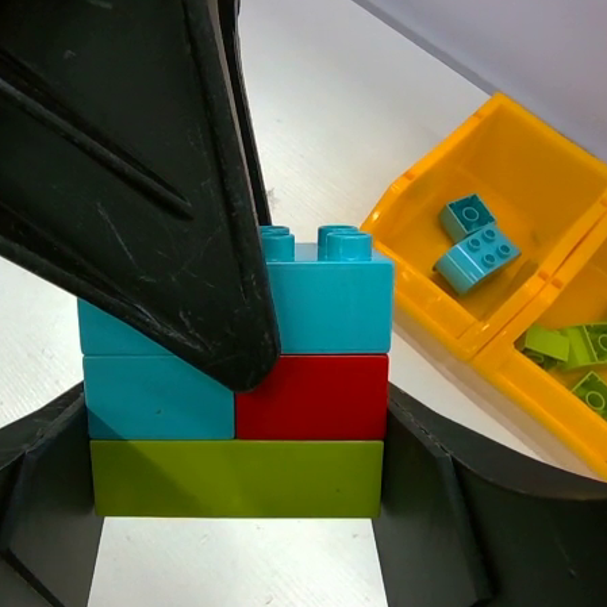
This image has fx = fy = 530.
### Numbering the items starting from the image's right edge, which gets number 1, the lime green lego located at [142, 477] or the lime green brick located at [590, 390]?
The lime green brick

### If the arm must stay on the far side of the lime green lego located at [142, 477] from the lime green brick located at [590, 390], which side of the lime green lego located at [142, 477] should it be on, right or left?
Left

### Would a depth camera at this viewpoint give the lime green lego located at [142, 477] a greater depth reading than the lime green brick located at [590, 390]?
No

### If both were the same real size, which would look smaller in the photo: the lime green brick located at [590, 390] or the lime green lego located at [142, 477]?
The lime green brick

